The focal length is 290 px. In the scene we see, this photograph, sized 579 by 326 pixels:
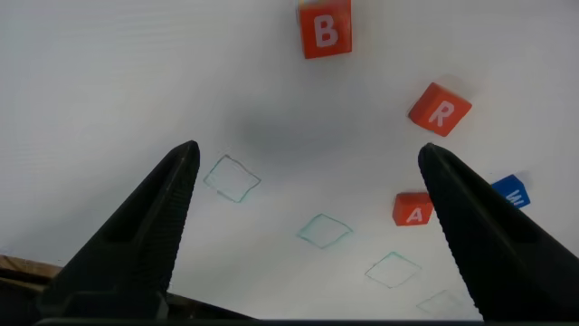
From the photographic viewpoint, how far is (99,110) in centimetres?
21.2

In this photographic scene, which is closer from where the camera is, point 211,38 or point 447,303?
point 211,38

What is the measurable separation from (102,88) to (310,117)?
5.90 inches

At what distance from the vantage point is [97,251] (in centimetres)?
7.6

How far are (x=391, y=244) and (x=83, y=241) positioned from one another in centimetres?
32.0

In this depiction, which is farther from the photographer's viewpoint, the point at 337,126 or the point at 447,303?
the point at 447,303

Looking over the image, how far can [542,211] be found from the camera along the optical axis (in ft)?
0.97

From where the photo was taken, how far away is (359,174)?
10.14 inches

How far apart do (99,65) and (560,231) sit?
46.5cm

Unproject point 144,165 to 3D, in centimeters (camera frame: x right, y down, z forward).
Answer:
(-11.6, 0.3, 24.3)

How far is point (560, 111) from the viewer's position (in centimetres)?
22.9

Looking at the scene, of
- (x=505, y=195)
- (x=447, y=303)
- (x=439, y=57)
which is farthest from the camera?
(x=447, y=303)

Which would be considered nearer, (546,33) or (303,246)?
(546,33)

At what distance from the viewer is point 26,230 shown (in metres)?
0.28

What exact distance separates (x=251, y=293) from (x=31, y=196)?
0.821ft

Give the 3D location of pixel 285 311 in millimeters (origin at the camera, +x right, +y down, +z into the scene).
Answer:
(2, 201, 390)

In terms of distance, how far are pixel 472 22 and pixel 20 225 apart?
412 mm

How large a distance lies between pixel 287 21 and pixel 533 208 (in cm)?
30.6

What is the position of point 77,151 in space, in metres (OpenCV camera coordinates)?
(-0.166, -0.008, 0.232)

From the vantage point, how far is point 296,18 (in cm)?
18.2

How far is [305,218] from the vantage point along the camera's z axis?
0.943ft

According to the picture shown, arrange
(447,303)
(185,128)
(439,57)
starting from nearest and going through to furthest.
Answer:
1. (439,57)
2. (185,128)
3. (447,303)

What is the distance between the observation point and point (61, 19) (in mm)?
177
